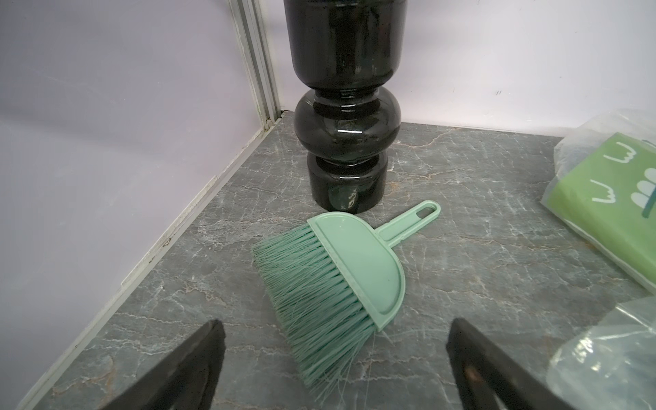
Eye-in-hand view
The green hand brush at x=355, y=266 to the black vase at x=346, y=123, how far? A string stretched from the green hand brush at x=355, y=266 to the black vase at x=346, y=123 would measure 122 millimetres.
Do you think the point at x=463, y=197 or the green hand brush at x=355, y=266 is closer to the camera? When the point at x=463, y=197 and the green hand brush at x=355, y=266 are compared by distance to the camera, the closer is the green hand brush at x=355, y=266.
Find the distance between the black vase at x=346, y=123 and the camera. From where the picture was taken, the black vase at x=346, y=123 is about 206 millimetres away.
